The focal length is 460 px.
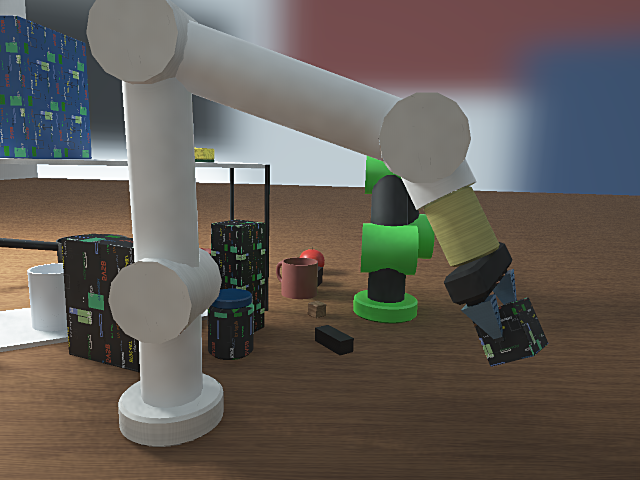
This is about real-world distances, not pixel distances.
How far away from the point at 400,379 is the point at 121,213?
215.2cm

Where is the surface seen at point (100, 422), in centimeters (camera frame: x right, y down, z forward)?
(-26.5, 22.0, 55.5)

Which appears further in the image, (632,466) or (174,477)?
(632,466)

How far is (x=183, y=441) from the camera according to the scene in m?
0.514

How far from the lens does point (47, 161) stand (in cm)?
72.8

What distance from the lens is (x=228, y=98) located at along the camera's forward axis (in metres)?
0.485

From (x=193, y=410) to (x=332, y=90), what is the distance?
38.6 centimetres

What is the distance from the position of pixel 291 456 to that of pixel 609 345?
0.661 metres

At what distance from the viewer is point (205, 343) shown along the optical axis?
0.797m

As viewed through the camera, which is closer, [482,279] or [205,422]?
[482,279]

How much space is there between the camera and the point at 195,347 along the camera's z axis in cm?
53.8

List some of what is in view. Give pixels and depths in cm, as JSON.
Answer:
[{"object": "mug", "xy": [298, 277], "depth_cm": 105.3}, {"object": "block", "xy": [334, 339], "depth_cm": 77.4}, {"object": "box", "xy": [515, 333], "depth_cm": 46.4}, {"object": "jar", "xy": [231, 325], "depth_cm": 71.9}]

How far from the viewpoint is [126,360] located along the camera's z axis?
0.689 meters

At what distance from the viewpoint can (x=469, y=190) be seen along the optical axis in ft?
1.618

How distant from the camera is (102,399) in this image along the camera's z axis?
60.6 centimetres

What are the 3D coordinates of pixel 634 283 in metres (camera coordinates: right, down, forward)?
(0.895, 0.124, 1.307)

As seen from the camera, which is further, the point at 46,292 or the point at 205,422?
the point at 46,292

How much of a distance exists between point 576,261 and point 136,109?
1.560 meters
